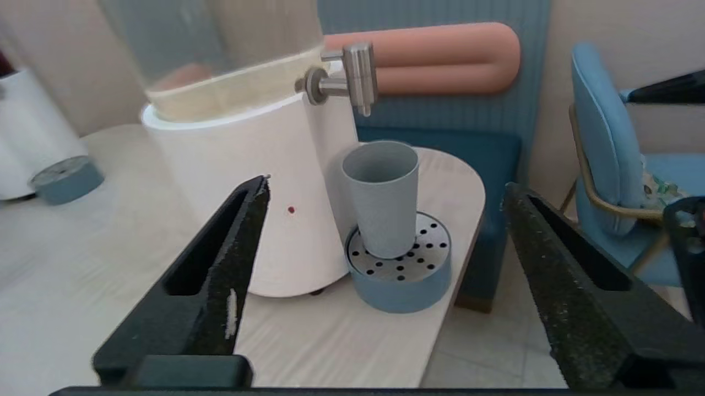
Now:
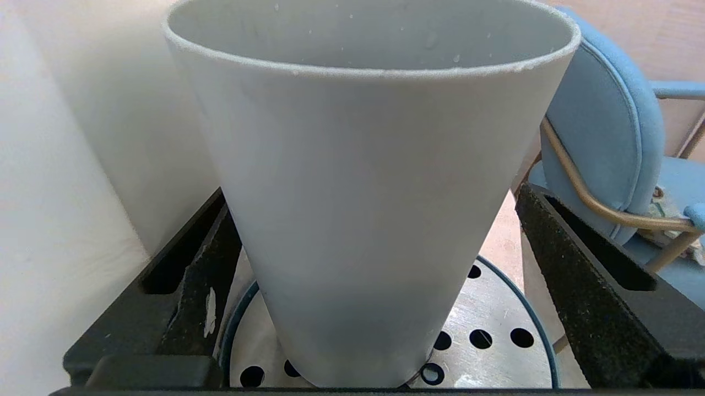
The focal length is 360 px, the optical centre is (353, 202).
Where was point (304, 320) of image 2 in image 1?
[366, 229]
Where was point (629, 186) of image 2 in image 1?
[616, 186]
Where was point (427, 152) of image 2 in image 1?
[381, 192]
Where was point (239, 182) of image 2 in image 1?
[352, 197]
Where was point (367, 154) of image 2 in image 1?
[372, 193]
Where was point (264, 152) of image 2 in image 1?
[357, 192]
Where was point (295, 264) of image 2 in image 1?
[363, 213]
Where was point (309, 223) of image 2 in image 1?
[365, 204]
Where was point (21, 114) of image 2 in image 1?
[312, 185]
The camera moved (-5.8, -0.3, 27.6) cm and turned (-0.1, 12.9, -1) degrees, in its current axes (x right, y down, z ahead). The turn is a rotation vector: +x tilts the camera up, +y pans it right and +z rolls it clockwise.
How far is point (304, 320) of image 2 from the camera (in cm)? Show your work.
In image 1: (366, 229)
Lens distortion: small
Corrected for the turn = (366, 229) rotated by (0.1, -12.9, 1) degrees = (284, 228)
Shift in y = 228 - 320 = -92 px
Pixels from centre = 228 - 202 = 26 px
Depth = (focal length * move down - pixels from centre * move ahead) / shift = (360 * (-0.3) - 26 * 27.6) / (-92) = (-108 - 717.6) / (-92) = -825.6 / (-92) = 9.0 cm
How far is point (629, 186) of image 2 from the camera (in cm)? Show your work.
In image 1: (616, 186)
Lens distortion: small
Corrected for the turn = (616, 186) rotated by (0.1, -12.9, 1) degrees = (508, 191)
Shift in x = 508 - 629 = -121 px
Pixels from centre = 508 - 353 = 155 px
Depth = (focal length * move right - pixels from centre * move ahead) / shift = (360 * (-5.8) - 155 * 27.6) / (-121) = (-2088 - 4278) / (-121) = -6366 / (-121) = 52.6 cm
